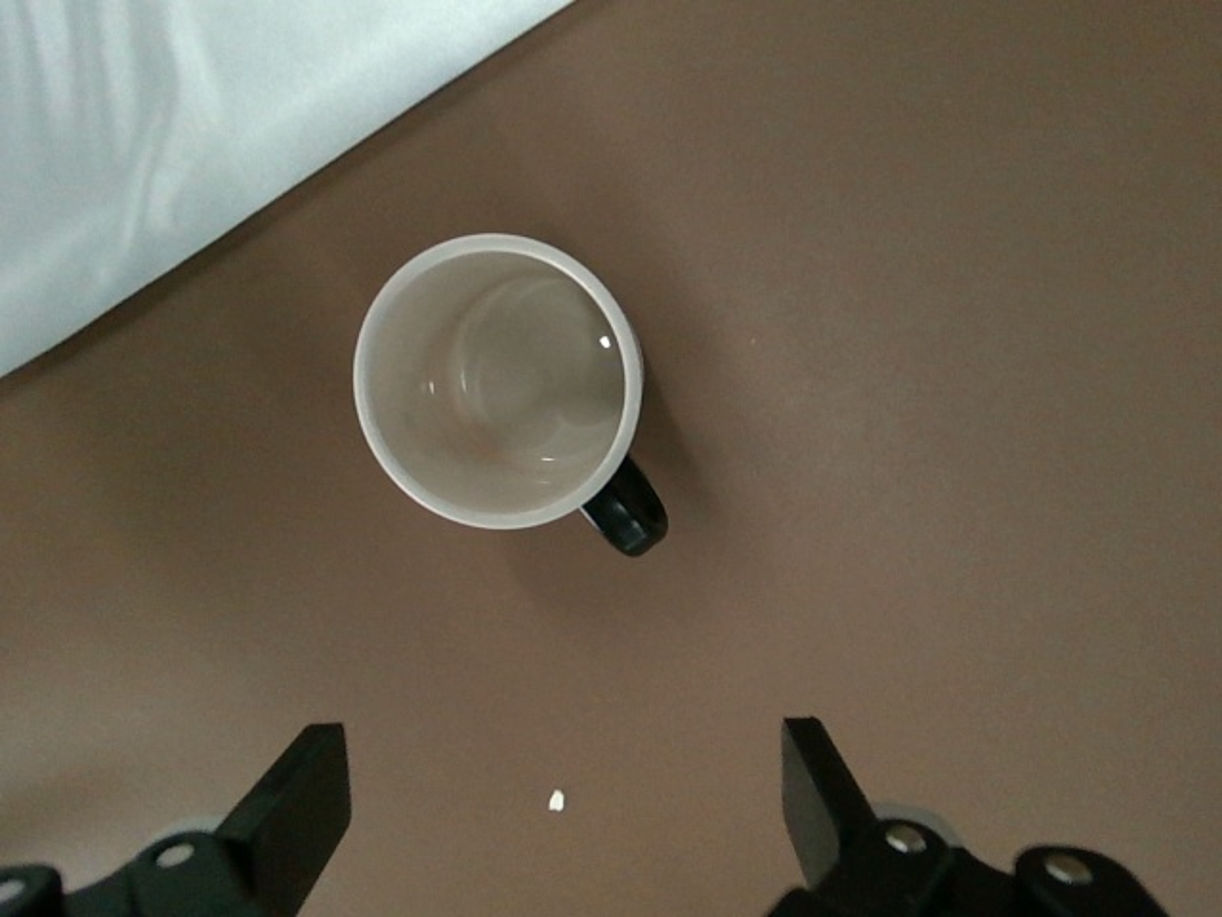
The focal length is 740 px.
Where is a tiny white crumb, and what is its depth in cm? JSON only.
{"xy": [556, 799], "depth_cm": 34.8}
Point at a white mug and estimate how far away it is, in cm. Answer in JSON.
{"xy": [499, 379], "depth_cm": 32.6}
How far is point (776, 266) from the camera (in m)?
0.306
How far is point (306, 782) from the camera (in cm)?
12.9
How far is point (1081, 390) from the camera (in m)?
0.301
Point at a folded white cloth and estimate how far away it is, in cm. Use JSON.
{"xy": [193, 134], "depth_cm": 32.3}
